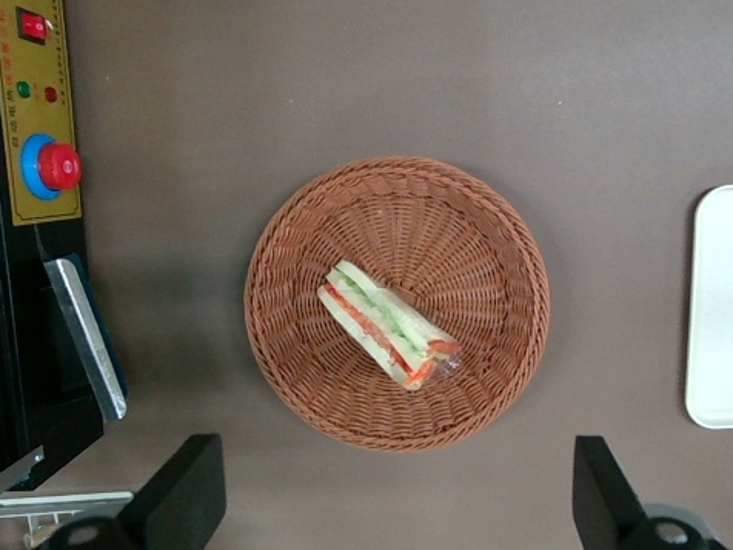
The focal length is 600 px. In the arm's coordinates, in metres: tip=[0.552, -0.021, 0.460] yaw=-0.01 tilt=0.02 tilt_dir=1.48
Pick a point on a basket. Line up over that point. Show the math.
Basket: pixel (418, 222)
Going straight down, the gripper lands at: (432, 241)
Error right in the picture ≈ -0.014 m
Error up in the picture ≈ 0.019 m
Picture right, in the arm's axes = (cos(yaw), sin(yaw)) = (cos(-0.01), sin(-0.01)) = (1.000, -0.010)
Picture up, in the arm's axes = (-sin(yaw), cos(yaw)) = (0.010, 1.000)
Move = error right × picture right + error up × picture up = -0.014 × (1.000, -0.010) + 0.019 × (0.010, 1.000) = (-0.014, 0.019) m
New position = tip + move = (0.552, -0.021) + (-0.014, 0.019) = (0.538, -0.002) m
Distance to move = √((-0.014)² + 0.019²) = 0.024 m
Lined up before the move (within 0.02 m)? 0.024 ≥ 0.02, so no
